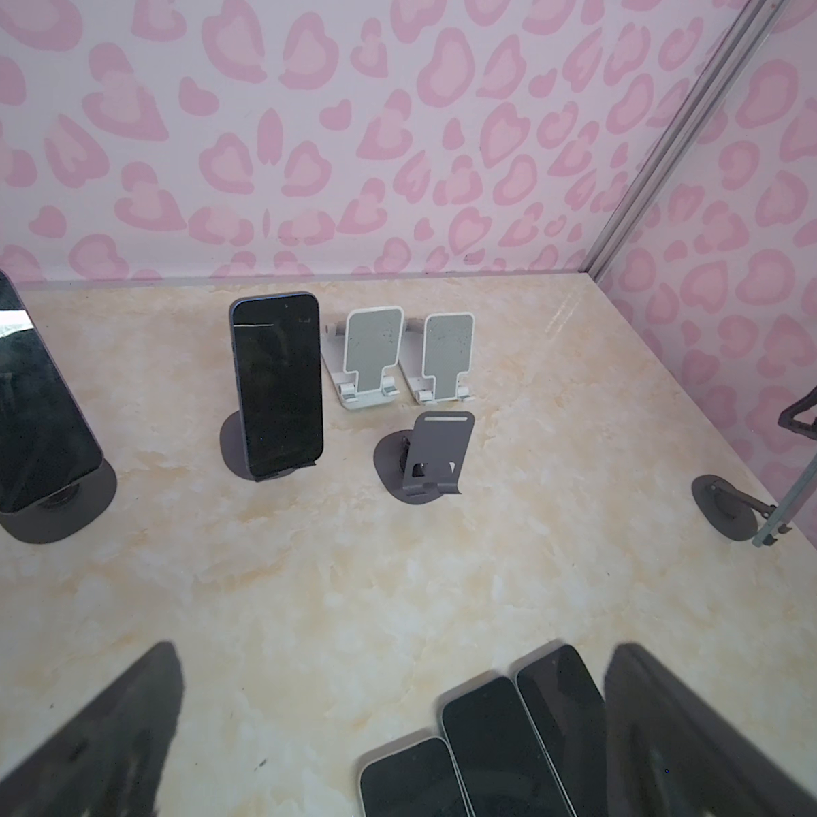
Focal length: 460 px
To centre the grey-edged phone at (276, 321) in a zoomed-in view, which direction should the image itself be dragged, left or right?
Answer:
right
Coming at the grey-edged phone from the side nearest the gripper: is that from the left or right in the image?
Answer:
right
